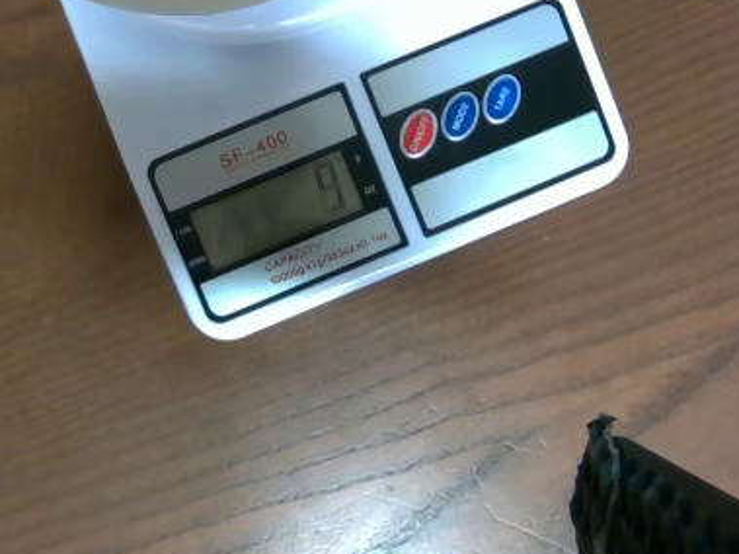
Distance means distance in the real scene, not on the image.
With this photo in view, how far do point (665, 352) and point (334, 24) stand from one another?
153mm

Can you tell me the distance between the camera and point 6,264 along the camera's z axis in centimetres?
20.4

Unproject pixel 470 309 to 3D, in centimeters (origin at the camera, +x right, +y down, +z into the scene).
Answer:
(3.3, 1.1, 22.0)

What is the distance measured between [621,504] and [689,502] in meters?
0.014

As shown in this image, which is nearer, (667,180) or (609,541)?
(609,541)

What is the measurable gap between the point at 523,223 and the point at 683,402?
0.079 metres

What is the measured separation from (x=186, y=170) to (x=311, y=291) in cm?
5.4

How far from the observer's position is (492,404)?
219mm

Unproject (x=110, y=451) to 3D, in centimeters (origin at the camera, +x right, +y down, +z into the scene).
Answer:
(-8.7, 5.9, 20.6)

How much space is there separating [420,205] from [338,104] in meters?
0.041

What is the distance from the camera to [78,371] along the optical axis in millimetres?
205

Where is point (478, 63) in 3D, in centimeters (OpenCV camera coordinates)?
(3.3, -6.7, 20.2)

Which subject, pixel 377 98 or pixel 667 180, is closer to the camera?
pixel 377 98

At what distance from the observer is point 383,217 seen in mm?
201

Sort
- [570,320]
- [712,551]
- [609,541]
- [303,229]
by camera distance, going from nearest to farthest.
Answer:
[712,551]
[609,541]
[303,229]
[570,320]

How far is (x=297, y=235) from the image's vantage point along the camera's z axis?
198mm

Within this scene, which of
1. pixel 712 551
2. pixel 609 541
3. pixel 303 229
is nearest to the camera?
pixel 712 551

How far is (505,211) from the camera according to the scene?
0.207 metres

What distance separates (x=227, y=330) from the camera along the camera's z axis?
0.197 meters

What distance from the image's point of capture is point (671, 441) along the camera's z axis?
0.225m

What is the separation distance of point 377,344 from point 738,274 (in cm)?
12.3

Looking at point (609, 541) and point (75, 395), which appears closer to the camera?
point (609, 541)

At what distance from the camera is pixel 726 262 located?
0.228m
